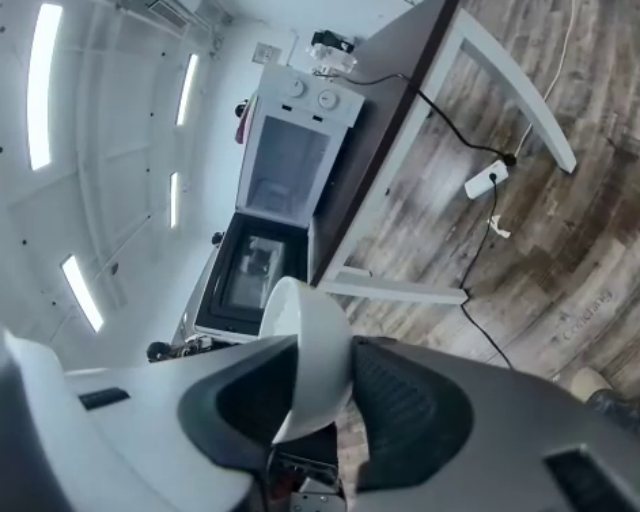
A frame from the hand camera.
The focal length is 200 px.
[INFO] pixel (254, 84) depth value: 3227 mm
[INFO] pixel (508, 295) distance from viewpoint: 626 mm
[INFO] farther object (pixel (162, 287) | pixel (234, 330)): pixel (162, 287)
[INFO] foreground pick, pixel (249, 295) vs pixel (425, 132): pixel (249, 295)
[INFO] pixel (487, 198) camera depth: 762 mm
